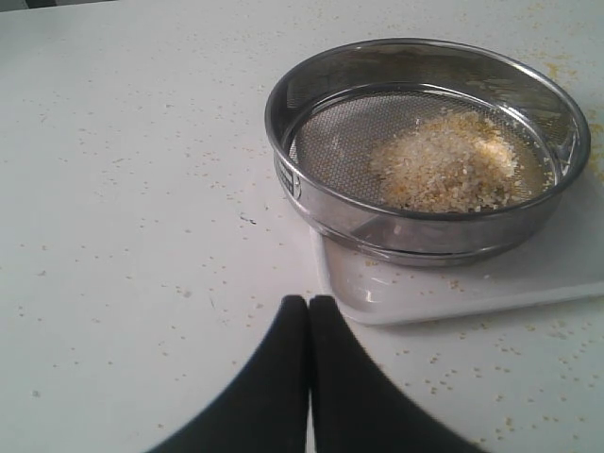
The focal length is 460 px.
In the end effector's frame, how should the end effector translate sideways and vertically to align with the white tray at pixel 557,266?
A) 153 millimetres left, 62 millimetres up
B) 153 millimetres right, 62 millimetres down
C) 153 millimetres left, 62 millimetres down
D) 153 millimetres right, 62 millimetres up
B
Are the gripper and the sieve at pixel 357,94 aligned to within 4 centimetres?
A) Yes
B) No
B
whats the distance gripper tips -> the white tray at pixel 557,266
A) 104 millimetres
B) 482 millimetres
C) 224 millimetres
C
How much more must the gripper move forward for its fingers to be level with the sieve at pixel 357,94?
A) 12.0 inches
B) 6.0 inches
A
